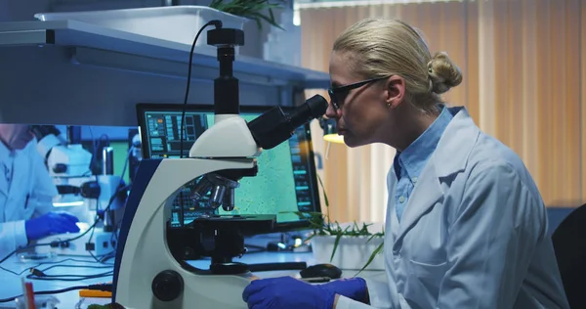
Give me the range from the camera to the black eyeglasses near (346, 89). I need it in m.
Answer: 2.16 meters
Roughly how long would you say the microscope near (80, 192) is? I need it in m.
Answer: 0.39 meters
Before the grasp: does the microscope near (80, 192) fit within a 0.5 meters grip aperture?
Answer: Yes
how long is the computer monitor near (254, 193) actually, not in the image
I need it in m.
Answer: 0.52 meters
Tell me the distance from the camera to the microscope near (80, 192). I need it in m.
Answer: 2.88 meters
